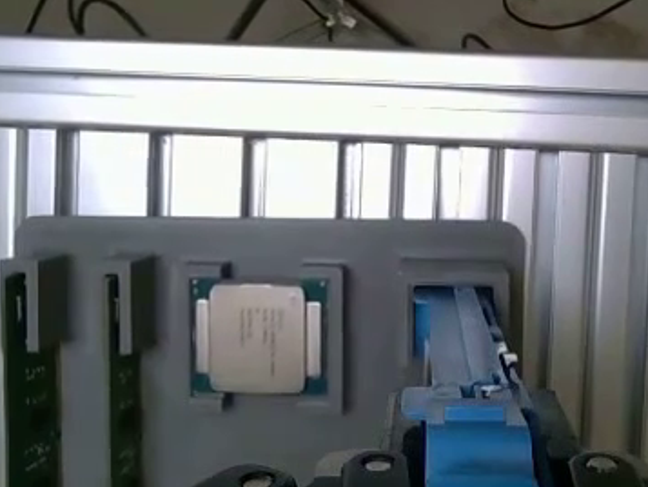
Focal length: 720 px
(1) Where along the depth axis is pixel [512, 409], counting from the camera (cm)? Just the number.
Solution: 12.0
(2) Which is the more faraway one, the blue carrier seen at [476, 451] or pixel [258, 309]?
Solution: pixel [258, 309]
(3) What depth does the camera see the square silver chip seen at [255, 338] at (cm)? Just the number.
Solution: 28.1
(4) Tell me how far into the scene pixel [623, 251] sits, measured from the camera. Report lengths in cm. Just the number.
Solution: 27.7
(5) Pixel [578, 244] closer than 60 cm to the lens? Write 1 for yes and 0 for no.
Solution: 1
(6) What's the distance from my viewpoint to pixel [58, 327] (cm)? Just the number.
Solution: 30.0
